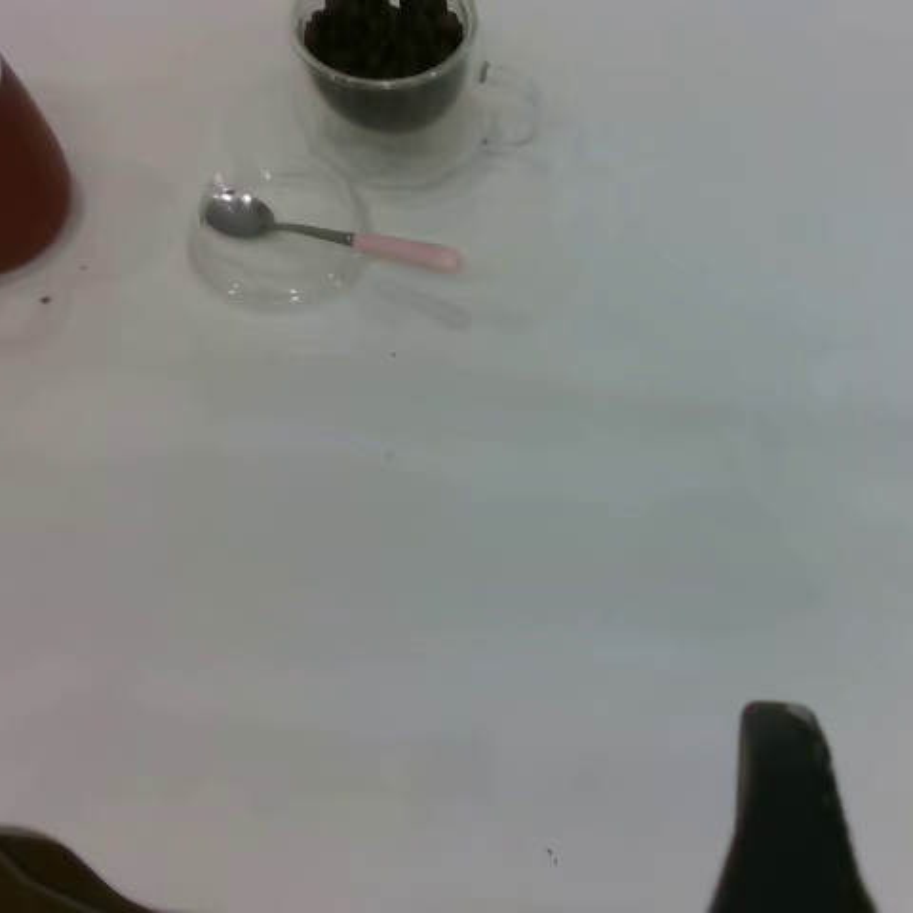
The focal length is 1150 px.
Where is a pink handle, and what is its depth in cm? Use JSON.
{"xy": [423, 255], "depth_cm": 56.2}
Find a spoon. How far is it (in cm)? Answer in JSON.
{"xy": [236, 213], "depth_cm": 57.0}
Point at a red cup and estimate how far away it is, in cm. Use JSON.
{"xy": [25, 160], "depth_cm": 52.5}
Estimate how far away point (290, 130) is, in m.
0.599
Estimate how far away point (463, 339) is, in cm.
54.5
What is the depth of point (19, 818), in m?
0.435
